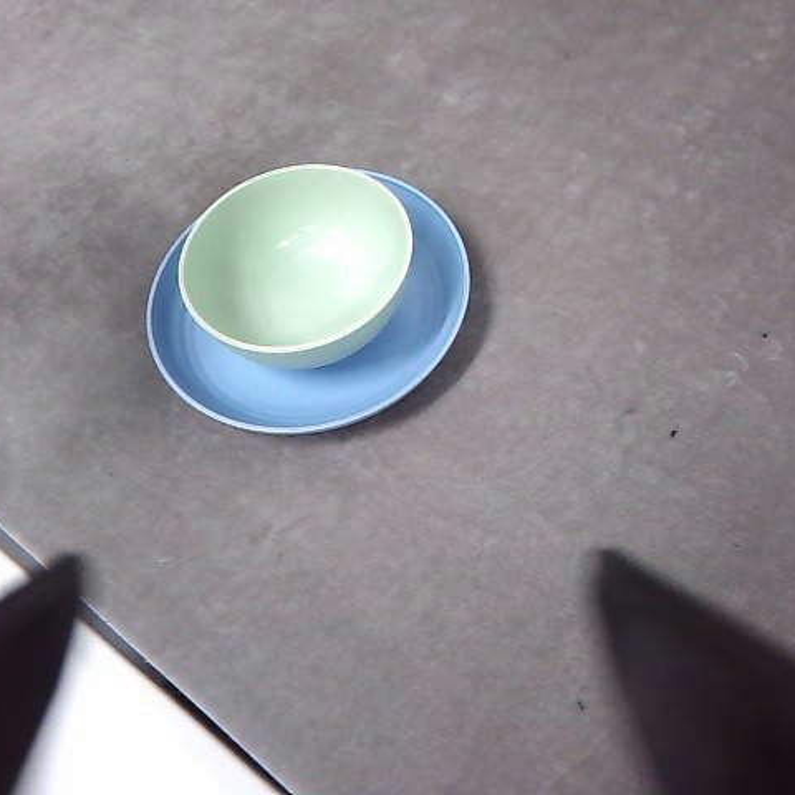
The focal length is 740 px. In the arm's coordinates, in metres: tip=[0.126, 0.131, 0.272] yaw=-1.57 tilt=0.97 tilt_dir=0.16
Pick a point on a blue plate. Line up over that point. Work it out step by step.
Blue plate: pixel (249, 396)
Spot straight below the gripper: (464, 771)
Gap right in the picture ≈ -0.106 m
Gap up in the picture ≈ 0.196 m
Picture right, in the arm's axes = (cos(yaw), sin(yaw)) = (cos(-1.57), sin(-1.57)) = (0.001, -1.000)
Picture up, in the arm's axes = (-sin(yaw), cos(yaw)) = (1.000, 0.001)
Move = gap right · picture right + gap up · picture up = -0.106 · (0.001, -1.000) + 0.196 · (1.000, 0.001) = (0.196, 0.106) m
New position = tip + move = (0.126, 0.131) + (0.196, 0.106) = (0.322, 0.237) m
Distance to move = √(0.196² + 0.106²) = 0.223 m
Lined up before the move (within 0.02 m)? 0.223 ≥ 0.02, so no
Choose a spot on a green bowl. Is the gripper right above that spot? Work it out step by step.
Green bowl: pixel (293, 265)
Spot straight below the gripper: (464, 771)
Gap right in the picture ≈ -0.080 m
Gap up in the picture ≈ 0.286 m
Picture right, in the arm's axes = (cos(yaw), sin(yaw)) = (cos(-1.57), sin(-1.57)) = (0.001, -1.000)
Picture up, in the arm's axes = (-sin(yaw), cos(yaw)) = (1.000, 0.001)
Move = gap right · picture right + gap up · picture up = -0.080 · (0.001, -1.000) + 0.286 · (1.000, 0.001) = (0.286, 0.080) m
New position = tip + move = (0.126, 0.131) + (0.286, 0.080) = (0.412, 0.211) m
Distance to move = √(0.286² + 0.080²) = 0.297 m
Lined up (within 0.02 m)? 0.297 ≥ 0.02, so no
